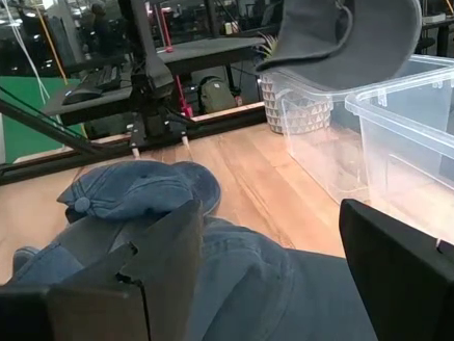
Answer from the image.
In the image from the wrist camera, what shift lines the gripper up on the hat near (350, 28)? Roughly is fine. -> Right: 124 mm and up: 56 mm
how far forward along the gripper's pointing direction is the hat near (350, 28) relative to the finger tips
Roughly is fine. -> 363 mm
